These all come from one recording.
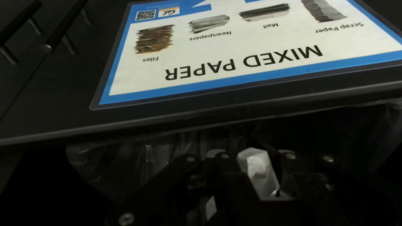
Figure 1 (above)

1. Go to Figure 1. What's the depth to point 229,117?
20.1 centimetres
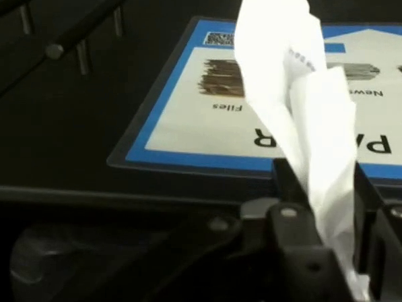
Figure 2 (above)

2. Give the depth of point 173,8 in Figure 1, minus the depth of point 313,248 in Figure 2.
23.7 centimetres
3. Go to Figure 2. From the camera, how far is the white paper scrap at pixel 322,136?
14.3 centimetres
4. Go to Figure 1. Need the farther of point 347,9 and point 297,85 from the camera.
point 347,9
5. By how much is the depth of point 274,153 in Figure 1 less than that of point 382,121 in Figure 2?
13.3 centimetres
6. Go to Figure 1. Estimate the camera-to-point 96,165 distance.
28.5 centimetres
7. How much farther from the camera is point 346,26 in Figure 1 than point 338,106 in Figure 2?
10.8 centimetres
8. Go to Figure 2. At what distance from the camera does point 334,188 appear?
14.4 centimetres
